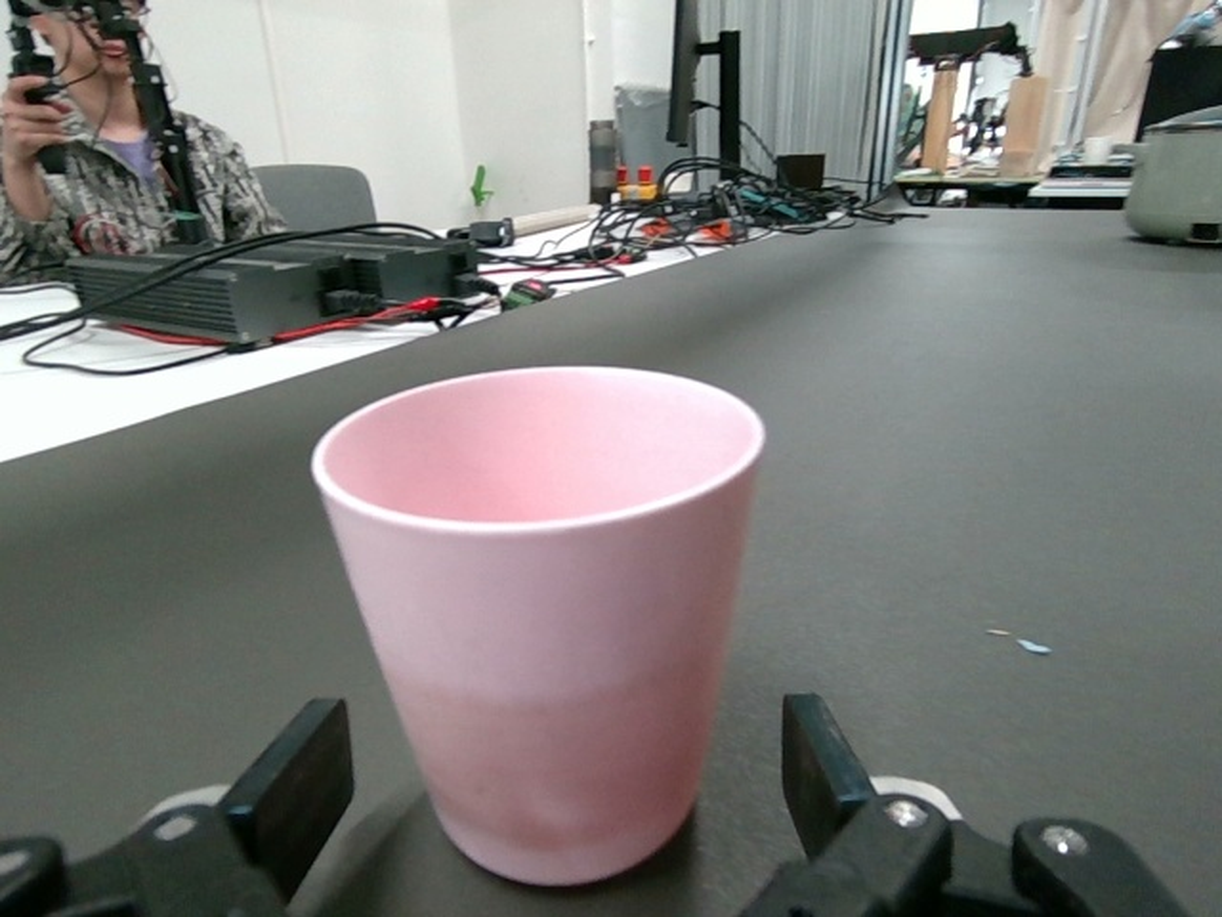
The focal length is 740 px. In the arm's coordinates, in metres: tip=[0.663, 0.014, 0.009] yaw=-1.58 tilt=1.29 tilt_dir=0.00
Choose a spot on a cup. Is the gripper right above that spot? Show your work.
Cup: pixel (531, 669)
Going straight down, the gripper lands at: (572, 766)
Error right in the picture ≈ 0.000 m
Error up in the picture ≈ -0.041 m (measured in the arm's xy plane; from this camera angle, the point appears above the landing spot)
Picture right, in the arm's axes = (cos(yaw), sin(yaw)) = (cos(-1.58), sin(-1.58)) = (-0.009, -1.000)
Picture up, in the arm's axes = (-sin(yaw), cos(yaw)) = (1.000, -0.009)
Move = error right × picture right + error up × picture up = 0.000 × (-0.009, -1.000) + (-0.041) × (1.000, -0.009) = (-0.041, 0.000) m
Target = tip + move = (0.663, 0.014) + (-0.041, 0.000) = (0.622, 0.014) m
Length of the move = √((-0.041)² + 0.000²) = 0.041 m
Lined up (within 0.02 m)? 0.041 ≥ 0.02, so no
